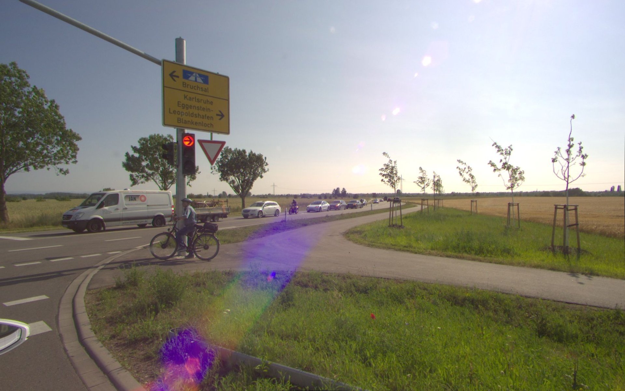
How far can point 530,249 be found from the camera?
1256 centimetres

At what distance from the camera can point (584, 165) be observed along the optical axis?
1198 cm

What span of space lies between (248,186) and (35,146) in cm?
2721

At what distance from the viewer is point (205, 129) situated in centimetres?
949

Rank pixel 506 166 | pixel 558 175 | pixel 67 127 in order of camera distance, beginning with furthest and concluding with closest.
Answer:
pixel 67 127 → pixel 506 166 → pixel 558 175

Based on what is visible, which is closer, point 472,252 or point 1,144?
point 472,252

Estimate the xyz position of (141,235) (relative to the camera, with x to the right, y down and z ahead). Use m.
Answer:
(-8.17, 1.53, 15.20)

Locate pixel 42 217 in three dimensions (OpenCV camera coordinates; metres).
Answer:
(-23.96, 1.33, 28.27)

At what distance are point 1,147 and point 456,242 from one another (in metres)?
35.7

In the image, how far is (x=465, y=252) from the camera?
36.0 ft

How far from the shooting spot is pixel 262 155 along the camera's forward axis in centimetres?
5033

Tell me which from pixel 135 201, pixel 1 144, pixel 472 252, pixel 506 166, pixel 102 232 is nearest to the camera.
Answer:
pixel 472 252

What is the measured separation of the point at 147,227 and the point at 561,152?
21.3 metres

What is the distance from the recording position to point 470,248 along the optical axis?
1117cm

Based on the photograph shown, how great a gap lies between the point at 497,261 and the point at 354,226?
12045 millimetres

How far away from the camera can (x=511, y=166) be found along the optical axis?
20690 mm

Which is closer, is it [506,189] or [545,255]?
[545,255]

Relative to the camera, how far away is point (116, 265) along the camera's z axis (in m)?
7.68

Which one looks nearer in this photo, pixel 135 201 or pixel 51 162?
pixel 135 201

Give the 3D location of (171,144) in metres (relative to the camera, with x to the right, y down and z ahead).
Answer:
(-16.36, -6.38, 37.04)

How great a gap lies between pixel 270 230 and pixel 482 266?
1167 cm

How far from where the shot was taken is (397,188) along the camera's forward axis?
70.1 ft

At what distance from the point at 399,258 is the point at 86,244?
36.5ft
